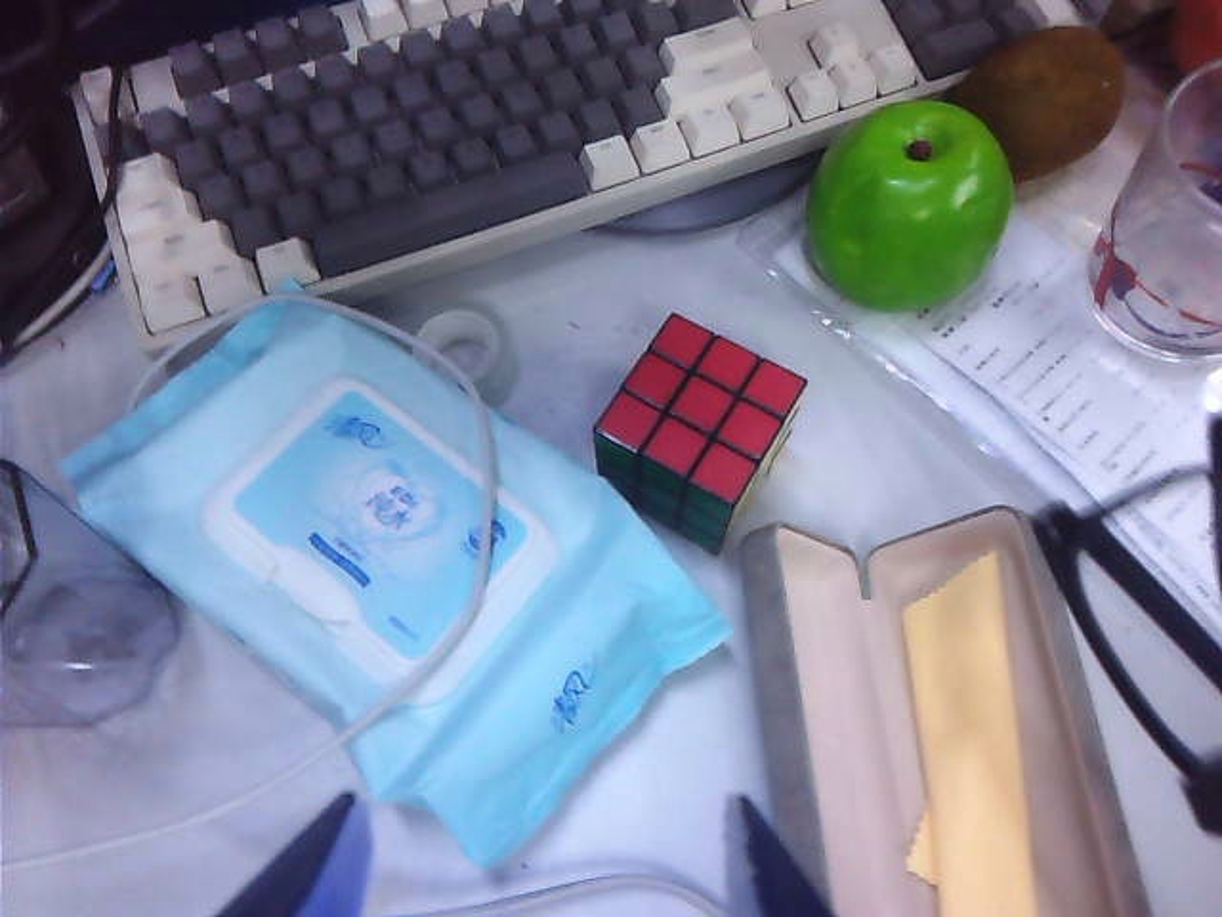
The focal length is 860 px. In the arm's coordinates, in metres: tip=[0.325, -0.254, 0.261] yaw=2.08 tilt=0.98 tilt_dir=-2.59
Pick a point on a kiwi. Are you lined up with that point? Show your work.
Kiwi: pixel (1041, 98)
Spot straight below the gripper: (633, 875)
Gap right in the image ~ 0.164 m
Gap up in the image ~ 0.286 m
Image right, in the arm's axes = (cos(yaw), sin(yaw)) = (cos(2.08), sin(2.08)) = (-0.487, 0.873)
Image up, in the arm's axes = (-sin(yaw), cos(yaw)) = (-0.873, -0.487)
Move = gap right * image right + gap up * image up = 0.164 * (-0.487, 0.873) + 0.286 * (-0.873, -0.487) = (-0.330, 0.004) m
New position = tip + move = (0.325, -0.254) + (-0.330, 0.004) = (-0.005, -0.250) m
Length of the move = sqrt((-0.330)**2 + 0.004**2) = 0.330 m
Lined up (within 0.02 m)? 0.330 >= 0.02, so no
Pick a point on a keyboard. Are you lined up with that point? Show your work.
Keyboard: pixel (480, 134)
Spot straight below the gripper: (633, 875)
Gap right in the image ~ -0.068 m
Gap up in the image ~ 0.286 m
Image right, in the arm's axes = (cos(yaw), sin(yaw)) = (cos(2.08), sin(2.08)) = (-0.487, 0.873)
Image up, in the arm's axes = (-sin(yaw), cos(yaw)) = (-0.873, -0.487)
Move = gap right * image right + gap up * image up = -0.068 * (-0.487, 0.873) + 0.286 * (-0.873, -0.487) = (-0.217, -0.199) m
New position = tip + move = (0.325, -0.254) + (-0.217, -0.199) = (0.108, -0.453) m
Length of the move = sqrt((-0.217)**2 + (-0.199)**2) = 0.294 m
Lined up (within 0.02 m)? 0.294 >= 0.02, so no
